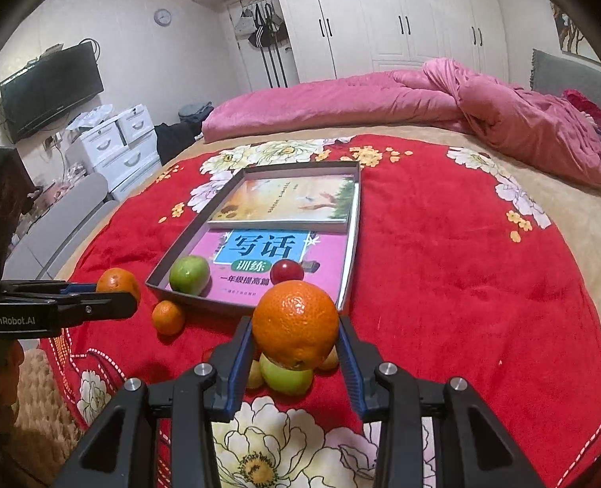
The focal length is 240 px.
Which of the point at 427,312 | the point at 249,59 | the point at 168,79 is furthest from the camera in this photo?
the point at 249,59

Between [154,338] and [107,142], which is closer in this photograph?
[154,338]

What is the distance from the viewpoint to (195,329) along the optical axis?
227 millimetres

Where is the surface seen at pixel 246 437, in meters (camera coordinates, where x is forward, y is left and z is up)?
(0.140, 0.041, -0.148)

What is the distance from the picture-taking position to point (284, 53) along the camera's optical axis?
8.216 ft

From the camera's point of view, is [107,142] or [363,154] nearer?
[363,154]

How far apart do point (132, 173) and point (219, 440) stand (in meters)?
1.619

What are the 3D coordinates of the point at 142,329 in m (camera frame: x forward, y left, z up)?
(0.230, 0.187, -0.098)

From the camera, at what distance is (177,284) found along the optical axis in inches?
9.10

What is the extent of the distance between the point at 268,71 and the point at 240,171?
127.89 inches

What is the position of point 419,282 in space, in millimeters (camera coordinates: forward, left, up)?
(217, -118, -36)

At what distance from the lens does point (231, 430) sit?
145 mm

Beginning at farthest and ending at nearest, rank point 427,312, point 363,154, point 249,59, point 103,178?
point 249,59
point 103,178
point 363,154
point 427,312

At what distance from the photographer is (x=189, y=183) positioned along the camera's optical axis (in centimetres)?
51.1

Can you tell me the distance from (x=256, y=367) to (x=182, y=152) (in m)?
0.960

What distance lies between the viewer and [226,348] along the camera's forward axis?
0.289ft

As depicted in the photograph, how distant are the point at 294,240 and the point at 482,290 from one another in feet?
0.741

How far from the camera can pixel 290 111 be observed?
2.352 feet

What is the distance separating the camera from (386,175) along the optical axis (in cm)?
38.0

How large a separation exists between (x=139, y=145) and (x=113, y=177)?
0.297 metres

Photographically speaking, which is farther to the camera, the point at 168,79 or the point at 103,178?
the point at 168,79

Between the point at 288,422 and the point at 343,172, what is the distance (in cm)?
38.1

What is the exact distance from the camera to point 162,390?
0.208 feet
